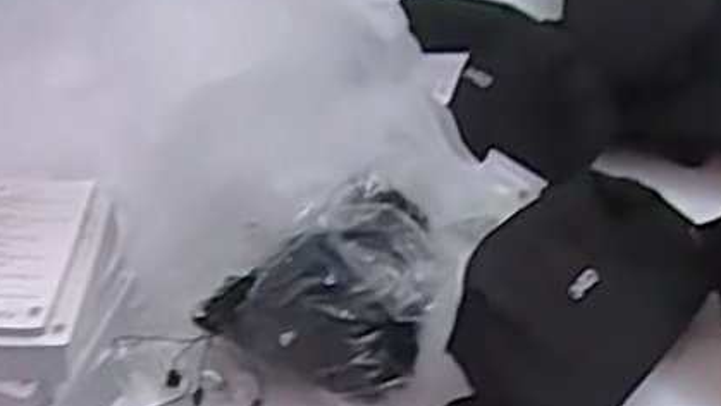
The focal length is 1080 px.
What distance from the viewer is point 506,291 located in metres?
0.517

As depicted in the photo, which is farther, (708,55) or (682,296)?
(708,55)

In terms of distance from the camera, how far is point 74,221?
18.50 inches

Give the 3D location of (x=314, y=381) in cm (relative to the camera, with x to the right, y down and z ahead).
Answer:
(-2.2, 8.5, 50.9)

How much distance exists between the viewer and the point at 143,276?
1.684 ft

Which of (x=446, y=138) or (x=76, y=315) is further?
(x=446, y=138)

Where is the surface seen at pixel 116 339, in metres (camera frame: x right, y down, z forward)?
(-0.115, 0.064, 0.501)

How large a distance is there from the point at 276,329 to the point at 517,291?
117mm

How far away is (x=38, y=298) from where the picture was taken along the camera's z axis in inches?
17.25

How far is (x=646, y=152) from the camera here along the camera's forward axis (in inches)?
24.89

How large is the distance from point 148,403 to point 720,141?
369 millimetres

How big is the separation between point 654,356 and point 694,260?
0.232ft

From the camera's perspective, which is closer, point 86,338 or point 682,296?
point 86,338

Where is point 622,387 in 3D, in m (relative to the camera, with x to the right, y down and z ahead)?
(0.122, 0.086, 0.507)

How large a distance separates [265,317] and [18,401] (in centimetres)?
12.1

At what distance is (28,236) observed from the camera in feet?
1.505

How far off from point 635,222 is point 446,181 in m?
0.101

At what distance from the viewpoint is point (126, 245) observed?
0.497 metres

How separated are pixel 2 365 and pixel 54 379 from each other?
0.023 m

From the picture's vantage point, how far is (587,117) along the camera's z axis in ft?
2.129

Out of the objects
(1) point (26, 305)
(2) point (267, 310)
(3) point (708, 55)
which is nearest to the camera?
(1) point (26, 305)

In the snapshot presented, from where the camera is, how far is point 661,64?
640 mm

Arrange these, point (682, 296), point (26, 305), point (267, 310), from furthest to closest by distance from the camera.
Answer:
point (682, 296) → point (267, 310) → point (26, 305)
